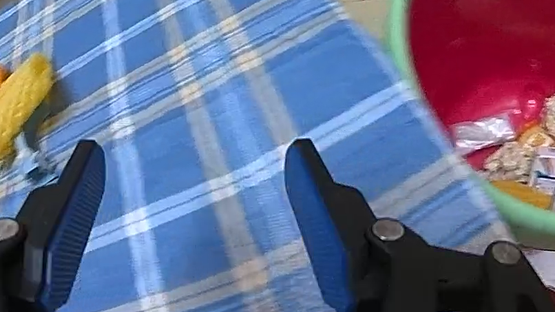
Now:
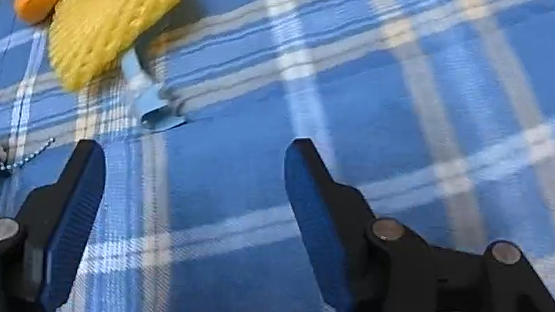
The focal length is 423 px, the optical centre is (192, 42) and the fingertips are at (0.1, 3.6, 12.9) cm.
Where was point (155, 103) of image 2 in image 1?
[31, 166]
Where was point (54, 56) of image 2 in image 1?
out of view
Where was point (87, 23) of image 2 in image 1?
out of view
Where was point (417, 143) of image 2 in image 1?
[196, 168]
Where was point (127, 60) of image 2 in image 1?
[18, 141]
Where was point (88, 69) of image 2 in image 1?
out of view
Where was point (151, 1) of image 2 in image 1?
[25, 99]
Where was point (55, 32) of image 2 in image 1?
out of view
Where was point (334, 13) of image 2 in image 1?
[150, 86]
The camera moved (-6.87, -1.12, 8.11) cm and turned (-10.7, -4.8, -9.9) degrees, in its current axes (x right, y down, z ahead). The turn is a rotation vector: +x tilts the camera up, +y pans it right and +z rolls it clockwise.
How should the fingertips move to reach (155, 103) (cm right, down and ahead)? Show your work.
Same point in image 1: (31, 166)
Lens distortion: too large to triangulate
Depth ≈ 16.9 cm
Right of the camera = (x - centre x) × depth / focal length = (155 - 192) × 16.9 / 423 = -1.5 cm
Down from the camera = (y - centre y) × depth / focal length = (103 - 42) × 16.9 / 423 = 2.4 cm
From the fingertips = (right, down, depth) - fingertips = (-1.5, 2.4, 16.9) - (0.1, 3.6, 12.9) = (-1.6, -1.2, 4.0) cm
Between the fingers? no
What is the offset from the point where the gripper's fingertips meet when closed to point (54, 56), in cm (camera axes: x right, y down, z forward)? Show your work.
Same point in image 1: out of view, so can't triangulate
Depth ≈ 20.0 cm
Right of the camera ≈ -6.8 cm
Down from the camera ≈ 0.7 cm
From the fingertips = (right, down, depth) - fingertips = (-6.8, 0.7, 20.0) - (0.1, 3.6, 12.9) = (-6.9, -2.9, 7.1) cm
Between the fingers? no
